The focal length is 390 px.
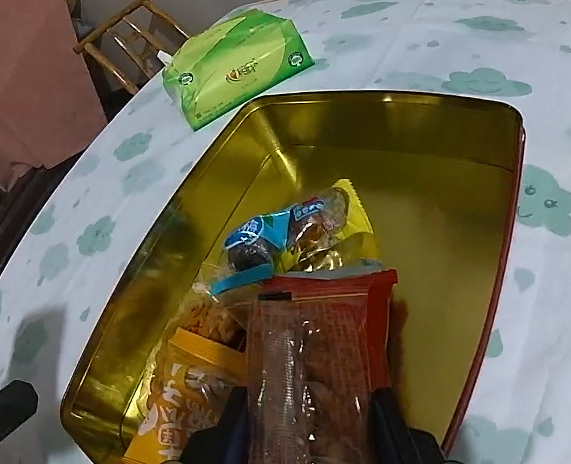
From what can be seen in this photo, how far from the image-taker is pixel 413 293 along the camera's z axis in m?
0.18

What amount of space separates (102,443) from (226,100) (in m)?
0.30

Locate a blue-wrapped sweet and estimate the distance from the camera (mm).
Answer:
[267, 232], 193 mm

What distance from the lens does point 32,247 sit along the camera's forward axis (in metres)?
0.39

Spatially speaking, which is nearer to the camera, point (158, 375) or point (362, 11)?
point (158, 375)

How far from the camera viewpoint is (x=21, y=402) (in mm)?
135

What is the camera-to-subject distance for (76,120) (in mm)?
1773

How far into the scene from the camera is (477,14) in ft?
1.07

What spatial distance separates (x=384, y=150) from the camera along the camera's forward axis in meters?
0.24

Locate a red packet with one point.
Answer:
(349,287)

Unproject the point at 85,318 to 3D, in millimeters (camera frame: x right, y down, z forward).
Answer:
(-160, 62, 271)

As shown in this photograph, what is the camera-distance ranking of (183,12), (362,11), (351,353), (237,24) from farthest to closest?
(183,12), (362,11), (237,24), (351,353)

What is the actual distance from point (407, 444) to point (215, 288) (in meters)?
0.14

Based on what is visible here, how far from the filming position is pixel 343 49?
35.8 cm

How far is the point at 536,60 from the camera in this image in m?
0.25

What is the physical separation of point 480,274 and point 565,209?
6.7 centimetres

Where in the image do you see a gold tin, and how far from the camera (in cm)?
[393, 126], 21.9 cm

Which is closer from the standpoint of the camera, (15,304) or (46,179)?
(15,304)

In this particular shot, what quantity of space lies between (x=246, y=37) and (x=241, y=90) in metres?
0.05

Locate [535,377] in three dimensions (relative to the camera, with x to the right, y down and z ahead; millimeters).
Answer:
(107, 58, 131)
